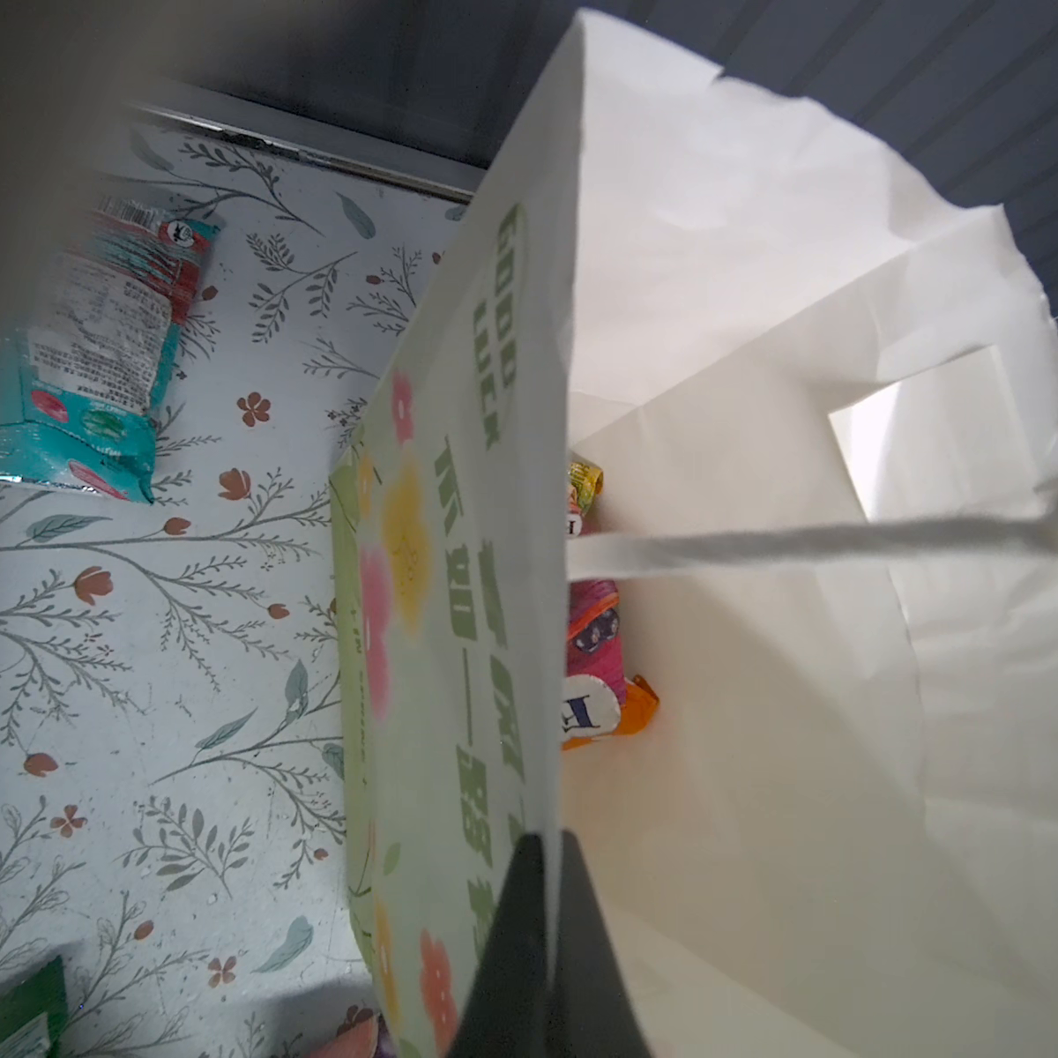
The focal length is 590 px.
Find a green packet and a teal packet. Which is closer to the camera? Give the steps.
Green packet: pixel (17, 1026), depth ~ 22.9 cm
Teal packet: pixel (70, 380), depth ~ 25.4 cm
Comparison: 22.9 < 25.4
Answer: green packet
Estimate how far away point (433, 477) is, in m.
0.125
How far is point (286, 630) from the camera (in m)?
0.304
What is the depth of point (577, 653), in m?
0.273
